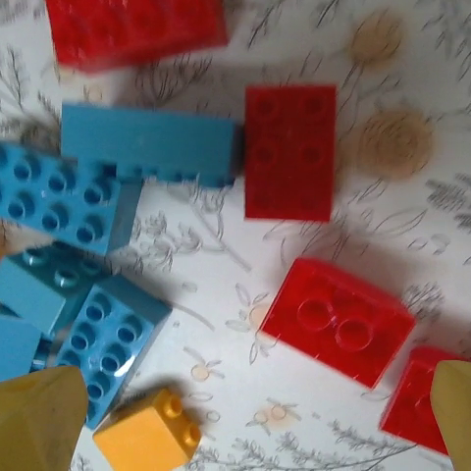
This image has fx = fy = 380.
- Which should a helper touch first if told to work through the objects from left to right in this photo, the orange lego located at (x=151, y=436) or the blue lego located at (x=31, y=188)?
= the blue lego
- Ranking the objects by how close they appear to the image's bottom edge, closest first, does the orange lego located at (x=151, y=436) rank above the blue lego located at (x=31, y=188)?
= yes
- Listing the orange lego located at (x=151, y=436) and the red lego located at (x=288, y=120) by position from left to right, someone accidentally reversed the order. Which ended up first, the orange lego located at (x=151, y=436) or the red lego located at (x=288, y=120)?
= the red lego
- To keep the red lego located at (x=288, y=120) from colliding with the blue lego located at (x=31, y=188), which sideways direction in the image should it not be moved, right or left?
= left
